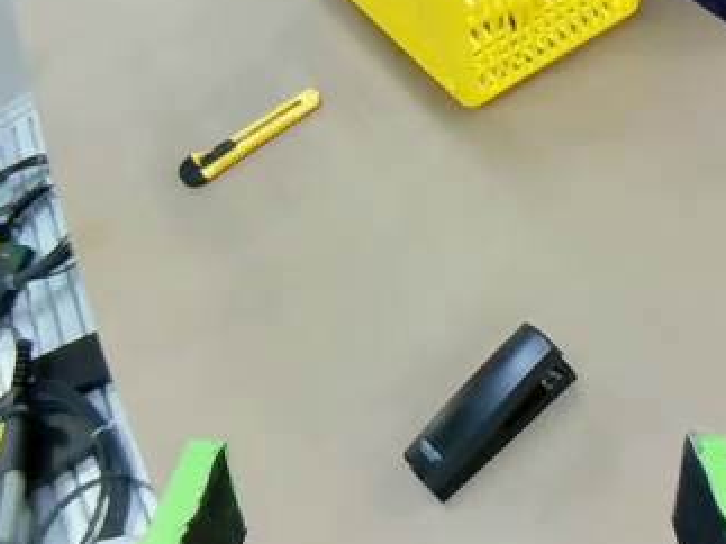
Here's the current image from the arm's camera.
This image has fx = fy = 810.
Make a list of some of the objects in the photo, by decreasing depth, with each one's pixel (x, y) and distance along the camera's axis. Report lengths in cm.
1. yellow utility knife: [201, 167], 70.1 cm
2. black stapler: [527, 372], 47.5 cm

